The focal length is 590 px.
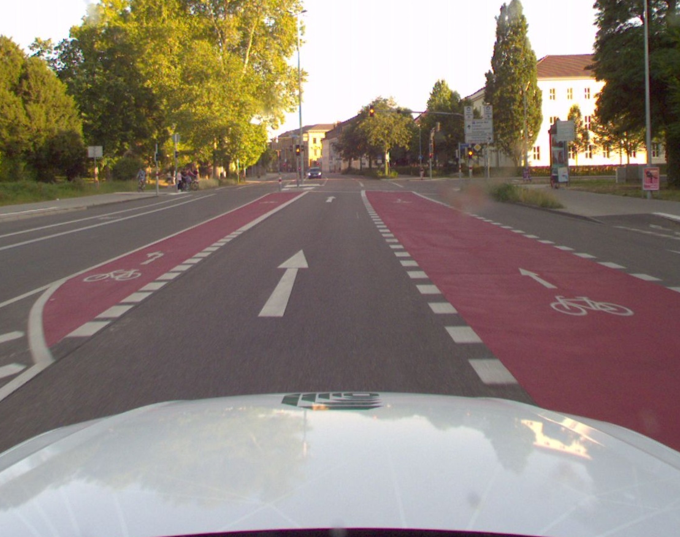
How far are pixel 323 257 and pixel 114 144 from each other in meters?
73.2

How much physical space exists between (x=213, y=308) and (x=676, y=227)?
44.3 ft

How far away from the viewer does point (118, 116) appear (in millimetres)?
71388

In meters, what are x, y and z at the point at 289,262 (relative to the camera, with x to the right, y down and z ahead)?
(-0.81, -0.12, 9.43)

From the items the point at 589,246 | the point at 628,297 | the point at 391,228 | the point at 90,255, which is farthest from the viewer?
the point at 391,228

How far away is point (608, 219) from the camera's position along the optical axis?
56.7ft

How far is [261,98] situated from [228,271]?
211 ft

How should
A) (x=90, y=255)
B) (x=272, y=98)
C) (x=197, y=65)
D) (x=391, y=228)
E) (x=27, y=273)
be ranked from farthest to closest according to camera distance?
(x=272, y=98) → (x=197, y=65) → (x=391, y=228) → (x=90, y=255) → (x=27, y=273)

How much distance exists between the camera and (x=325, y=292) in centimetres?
721

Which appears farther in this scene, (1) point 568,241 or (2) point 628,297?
(1) point 568,241

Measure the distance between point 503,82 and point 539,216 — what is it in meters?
56.7

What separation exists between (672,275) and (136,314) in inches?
280

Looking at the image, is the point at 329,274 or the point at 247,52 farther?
the point at 247,52

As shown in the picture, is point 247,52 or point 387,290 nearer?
point 387,290

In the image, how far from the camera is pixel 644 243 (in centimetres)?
1198

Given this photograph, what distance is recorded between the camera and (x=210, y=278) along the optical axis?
8194mm

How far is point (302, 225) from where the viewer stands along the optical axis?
1521cm

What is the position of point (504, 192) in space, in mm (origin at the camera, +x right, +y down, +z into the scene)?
(7537, -3533, 27463)

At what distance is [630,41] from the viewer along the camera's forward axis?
96.4 feet

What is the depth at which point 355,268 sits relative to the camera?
882 cm

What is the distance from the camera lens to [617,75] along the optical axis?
29100 millimetres

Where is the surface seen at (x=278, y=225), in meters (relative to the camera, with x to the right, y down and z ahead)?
(-1.59, -1.10, 15.16)

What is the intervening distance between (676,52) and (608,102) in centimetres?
375
